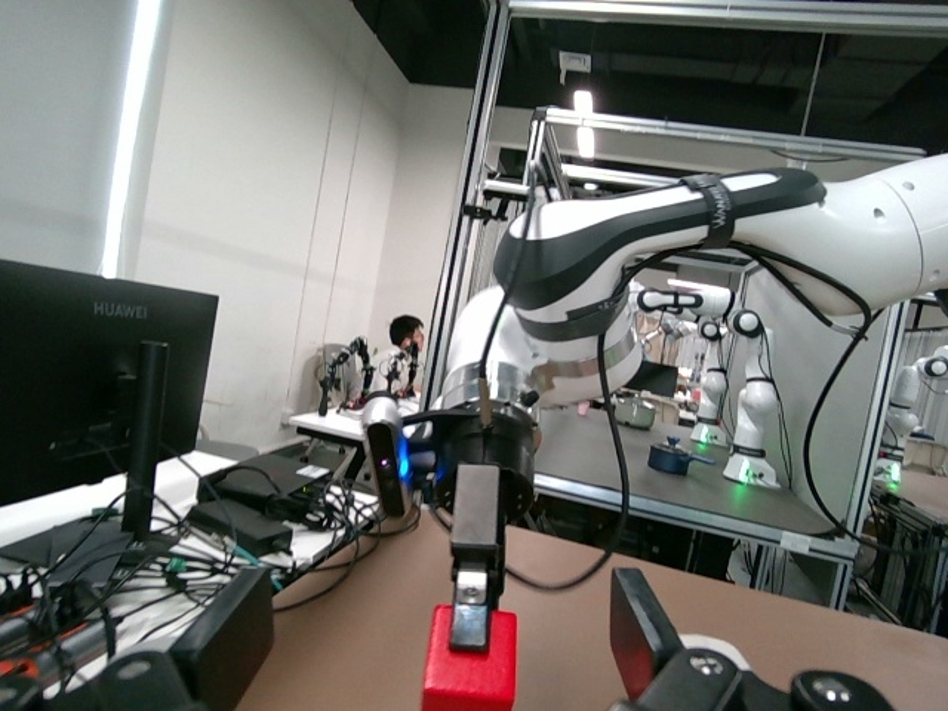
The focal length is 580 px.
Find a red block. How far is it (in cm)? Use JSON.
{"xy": [462, 680], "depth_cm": 34.3}
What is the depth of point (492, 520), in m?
0.405
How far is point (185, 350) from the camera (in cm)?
110.7
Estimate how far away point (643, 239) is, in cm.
49.3
